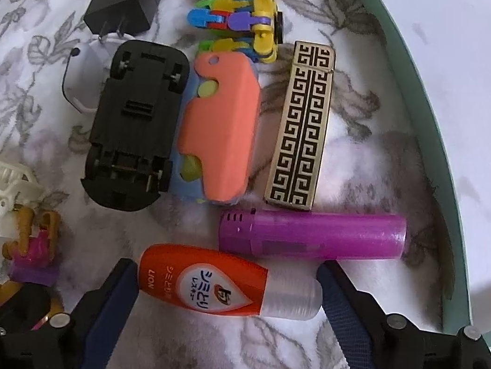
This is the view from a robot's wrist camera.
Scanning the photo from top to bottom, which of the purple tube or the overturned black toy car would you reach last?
the purple tube

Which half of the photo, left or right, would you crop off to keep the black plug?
right

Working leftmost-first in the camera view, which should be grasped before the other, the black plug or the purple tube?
the black plug

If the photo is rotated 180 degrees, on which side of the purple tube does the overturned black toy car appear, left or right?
right

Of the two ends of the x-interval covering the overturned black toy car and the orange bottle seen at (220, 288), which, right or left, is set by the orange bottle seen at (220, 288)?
right

